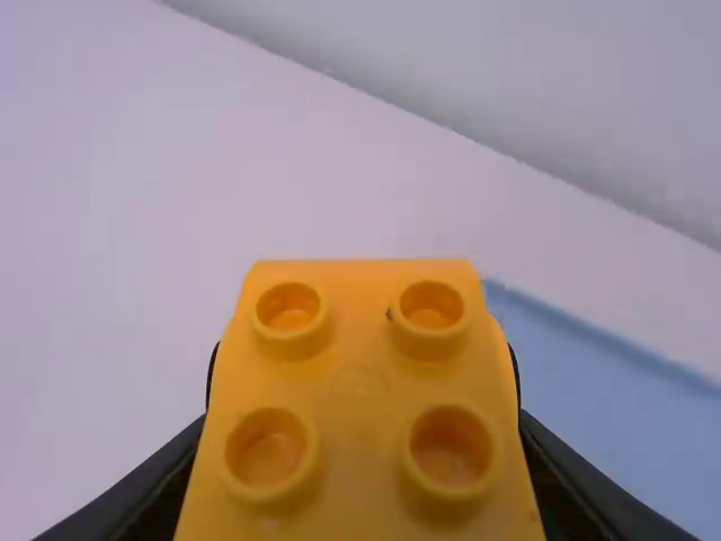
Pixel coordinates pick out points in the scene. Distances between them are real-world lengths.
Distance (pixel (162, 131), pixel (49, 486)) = 7.6 in.
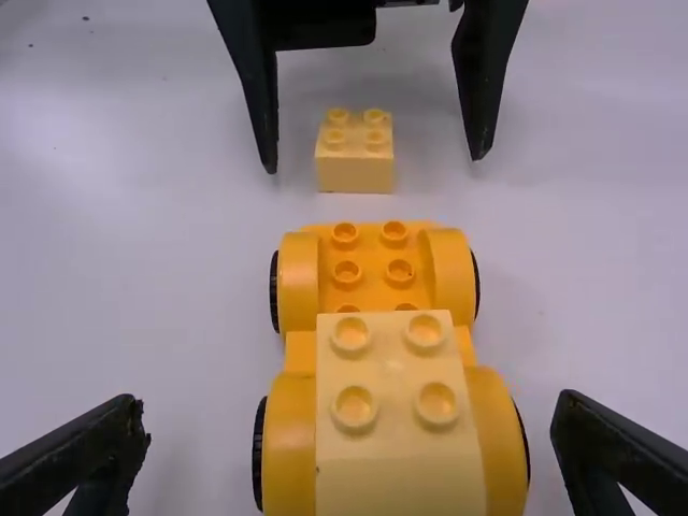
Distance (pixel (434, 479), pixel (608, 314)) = 4.0 in.
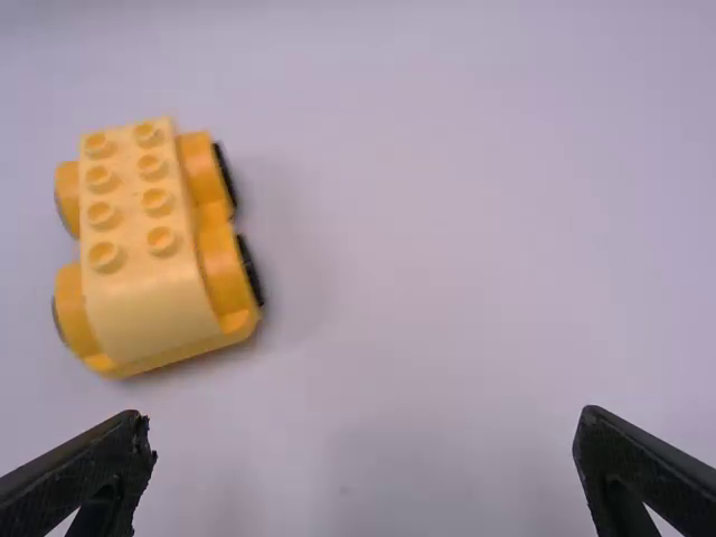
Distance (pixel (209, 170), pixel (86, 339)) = 2.7 in.
